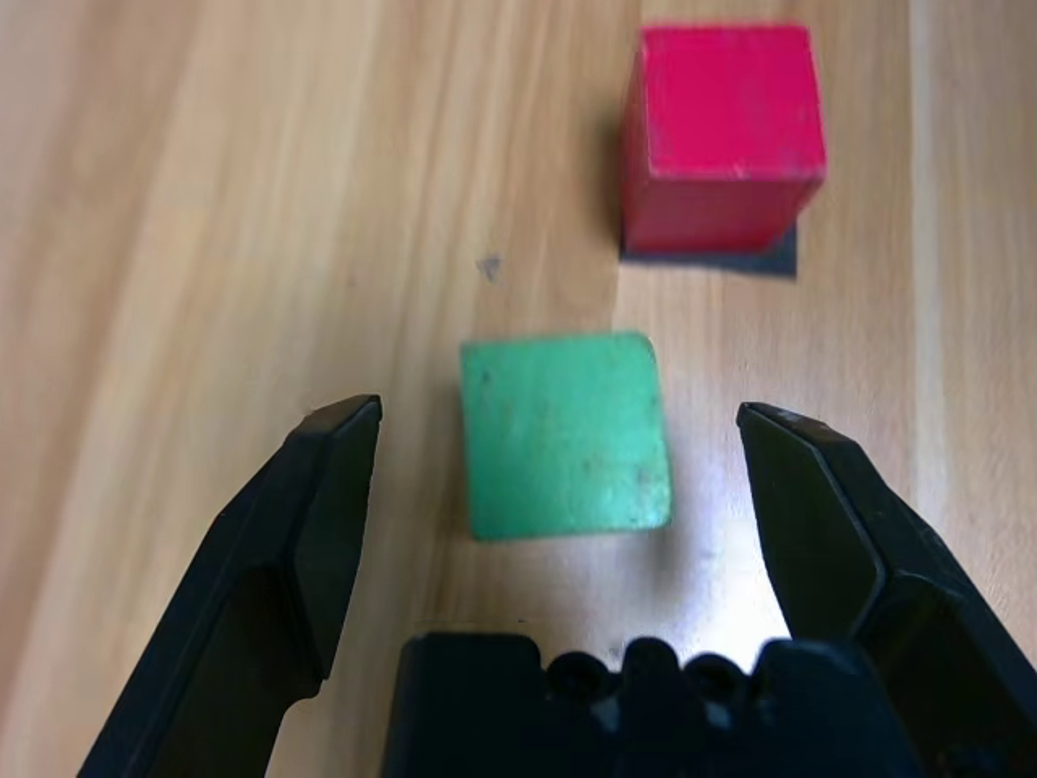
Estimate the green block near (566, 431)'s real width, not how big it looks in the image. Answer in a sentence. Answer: I'd put it at 3.7 centimetres.
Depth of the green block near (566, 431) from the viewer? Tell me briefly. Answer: 11.9 centimetres.
